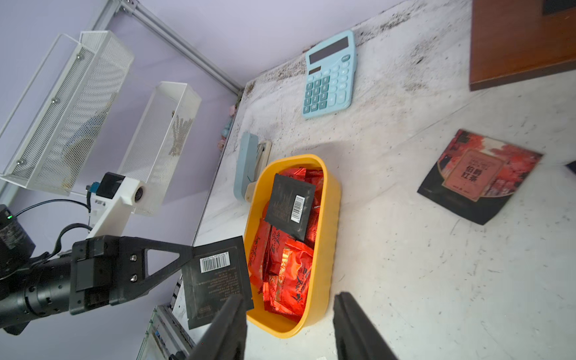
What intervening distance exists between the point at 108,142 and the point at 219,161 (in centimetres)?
31.9

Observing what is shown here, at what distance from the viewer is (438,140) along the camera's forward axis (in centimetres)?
29.6

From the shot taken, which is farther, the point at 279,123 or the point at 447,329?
the point at 279,123

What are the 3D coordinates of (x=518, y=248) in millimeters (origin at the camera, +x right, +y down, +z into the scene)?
(224, 62, 216)

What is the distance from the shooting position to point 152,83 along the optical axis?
65.6cm

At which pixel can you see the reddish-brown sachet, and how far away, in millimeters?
(479, 177), 249 millimeters

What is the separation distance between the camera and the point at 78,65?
0.522m

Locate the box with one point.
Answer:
(331, 225)

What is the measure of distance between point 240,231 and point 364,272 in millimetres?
309

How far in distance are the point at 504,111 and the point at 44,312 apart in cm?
54.7

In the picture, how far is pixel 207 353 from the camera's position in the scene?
0.064 meters

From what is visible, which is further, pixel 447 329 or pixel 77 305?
pixel 447 329

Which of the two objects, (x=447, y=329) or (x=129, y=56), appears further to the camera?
(x=129, y=56)

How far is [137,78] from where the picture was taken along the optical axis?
629mm

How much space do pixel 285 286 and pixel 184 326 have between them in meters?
0.396

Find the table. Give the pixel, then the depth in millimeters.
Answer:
(421, 276), 261 millimeters

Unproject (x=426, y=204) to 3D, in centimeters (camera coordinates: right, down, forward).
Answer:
(17.5, 2.8, 28.2)

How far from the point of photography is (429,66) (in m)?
0.338

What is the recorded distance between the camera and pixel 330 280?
32.8cm

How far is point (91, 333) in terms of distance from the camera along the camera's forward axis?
0.585m
